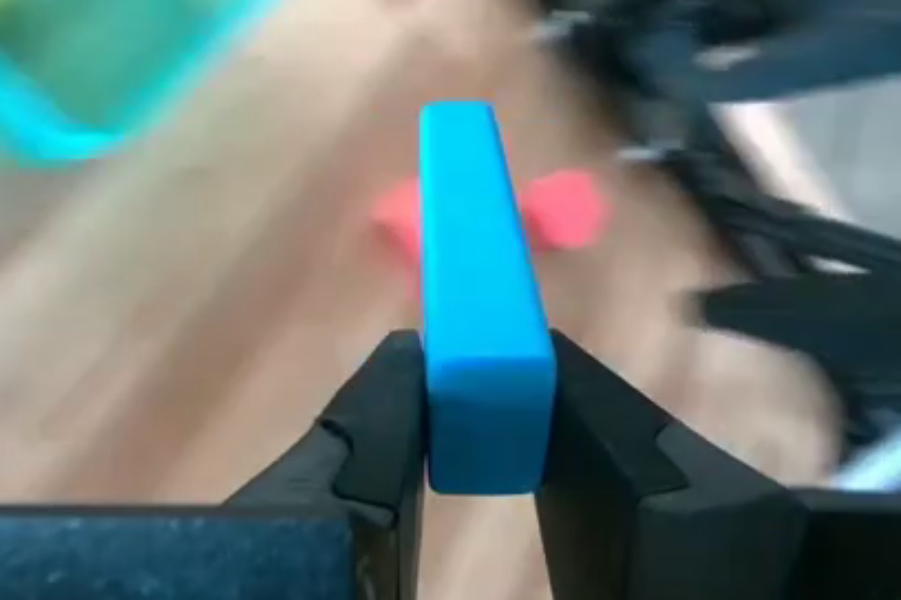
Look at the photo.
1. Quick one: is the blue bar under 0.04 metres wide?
Yes.
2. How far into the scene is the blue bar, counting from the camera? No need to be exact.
0.10 metres.
